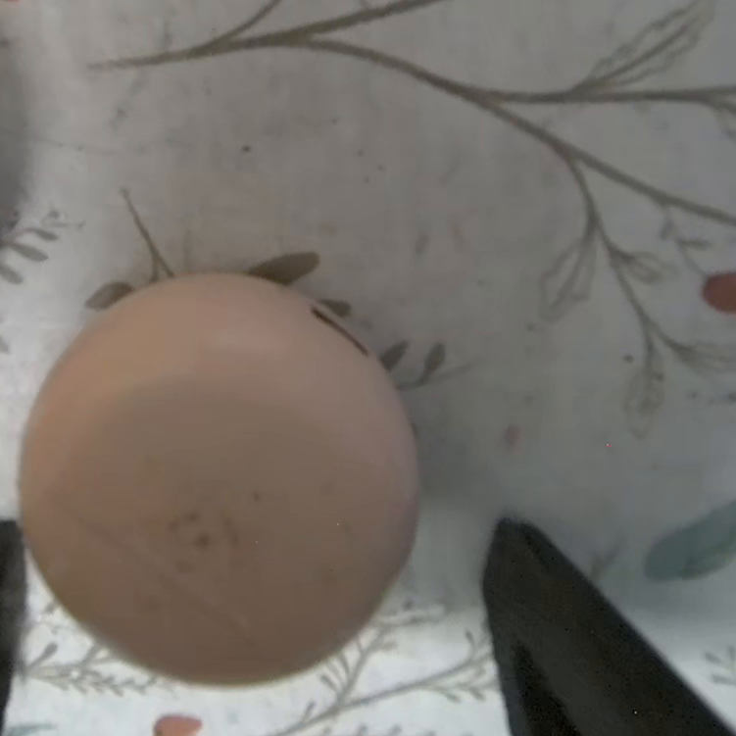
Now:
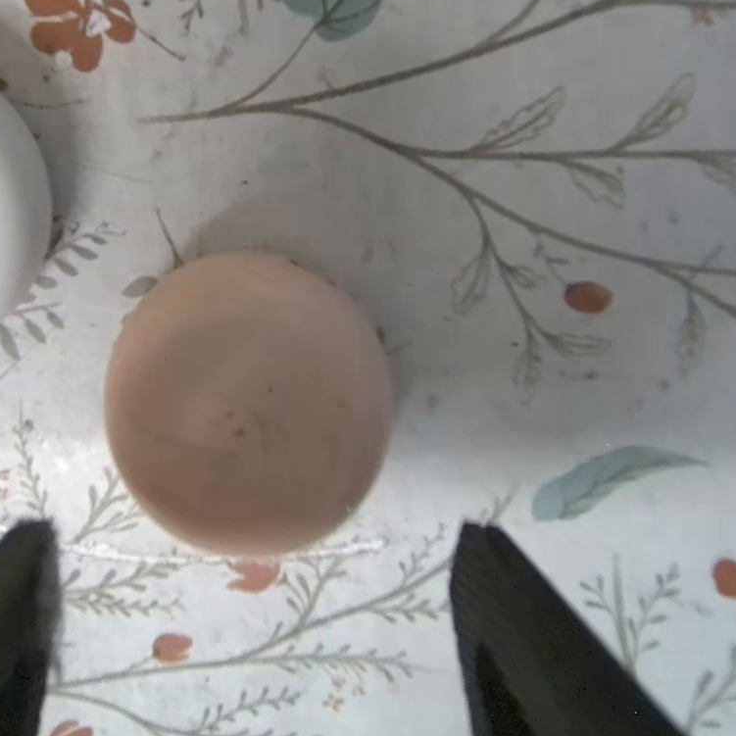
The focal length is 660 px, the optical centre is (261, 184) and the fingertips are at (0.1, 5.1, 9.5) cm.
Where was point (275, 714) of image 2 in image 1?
out of view
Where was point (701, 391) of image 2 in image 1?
out of view
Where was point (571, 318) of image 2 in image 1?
[710, 322]
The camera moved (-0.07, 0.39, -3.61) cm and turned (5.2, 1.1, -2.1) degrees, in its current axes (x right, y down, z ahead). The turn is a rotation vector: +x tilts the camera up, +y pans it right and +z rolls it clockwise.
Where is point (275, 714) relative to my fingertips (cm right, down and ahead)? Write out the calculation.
Same point in image 1: out of view, so can't triangulate
Estimated depth ≈ 13.9 cm
Right of the camera ≈ 0.3 cm
Down from the camera ≈ 10.4 cm
From the fingertips = (right, down, depth) − fingertips = (0.3, 10.4, 13.9) − (0.1, 5.1, 9.5) = (0.2, 5.3, 4.4) cm
Would closing now pinch that exact spot? no
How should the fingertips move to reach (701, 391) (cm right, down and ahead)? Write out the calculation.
Same point in image 1: out of view, so can't triangulate
Estimated depth ≈ 12.3 cm
Right of the camera ≈ 8.2 cm
Down from the camera ≈ 3.6 cm
From the fingertips = (right, down, depth) − fingertips = (8.2, 3.6, 12.3) − (0.1, 5.1, 9.5) = (8.1, -1.5, 2.8) cm
Would closing now pinch that exact spot? no
